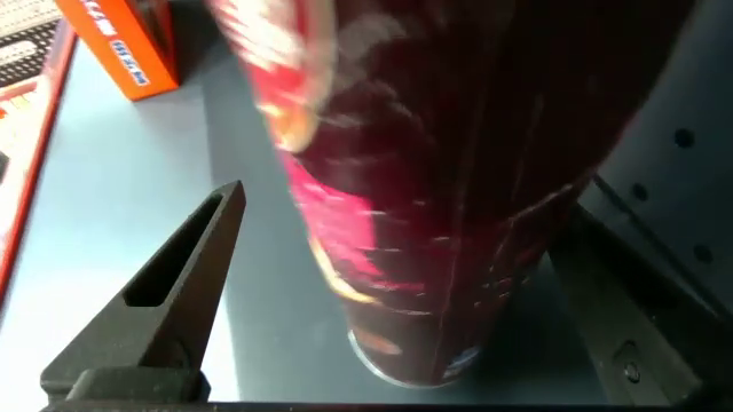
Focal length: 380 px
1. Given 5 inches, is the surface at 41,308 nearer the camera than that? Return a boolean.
false
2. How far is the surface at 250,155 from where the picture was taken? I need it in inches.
10.7
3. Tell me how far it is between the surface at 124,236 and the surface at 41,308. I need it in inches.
2.3
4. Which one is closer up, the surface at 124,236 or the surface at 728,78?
surface at 728,78
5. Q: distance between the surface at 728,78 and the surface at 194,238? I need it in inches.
5.8
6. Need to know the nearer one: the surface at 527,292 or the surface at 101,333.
surface at 101,333
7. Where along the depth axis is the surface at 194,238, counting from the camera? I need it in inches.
3.8
